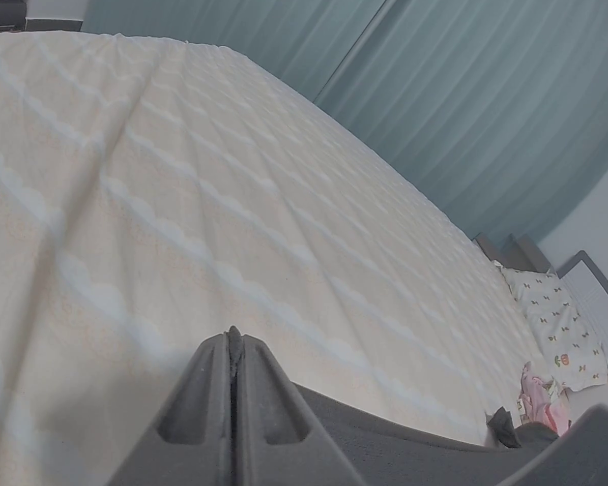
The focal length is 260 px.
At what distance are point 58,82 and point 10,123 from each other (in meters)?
0.104

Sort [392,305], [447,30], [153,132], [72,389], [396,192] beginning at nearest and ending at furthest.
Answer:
[72,389] → [153,132] → [392,305] → [396,192] → [447,30]

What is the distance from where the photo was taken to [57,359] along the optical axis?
8.7cm

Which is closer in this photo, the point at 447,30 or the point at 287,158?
the point at 287,158

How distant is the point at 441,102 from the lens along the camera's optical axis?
117.2 cm

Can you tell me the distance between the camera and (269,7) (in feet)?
3.279

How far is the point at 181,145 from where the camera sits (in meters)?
0.255

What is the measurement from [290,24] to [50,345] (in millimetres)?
1470

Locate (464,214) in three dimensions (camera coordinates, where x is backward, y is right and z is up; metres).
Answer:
(-1.501, 0.950, 0.141)

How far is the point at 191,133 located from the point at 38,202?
205 mm

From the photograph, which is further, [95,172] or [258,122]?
[258,122]

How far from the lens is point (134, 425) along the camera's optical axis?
3.85 inches

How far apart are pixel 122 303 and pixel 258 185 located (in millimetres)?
212

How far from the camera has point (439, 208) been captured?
1.492 m

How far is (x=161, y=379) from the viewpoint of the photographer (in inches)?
4.74

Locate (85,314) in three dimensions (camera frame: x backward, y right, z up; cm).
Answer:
(-10.8, -11.2, -4.3)

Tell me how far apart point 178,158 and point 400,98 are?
4.217 feet

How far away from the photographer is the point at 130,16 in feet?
3.326

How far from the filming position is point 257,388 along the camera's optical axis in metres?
0.070

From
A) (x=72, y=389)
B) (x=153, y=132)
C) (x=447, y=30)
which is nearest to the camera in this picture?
(x=72, y=389)

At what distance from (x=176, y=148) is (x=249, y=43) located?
1.265 meters

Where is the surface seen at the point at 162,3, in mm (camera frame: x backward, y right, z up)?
(-976, -726, 1368)
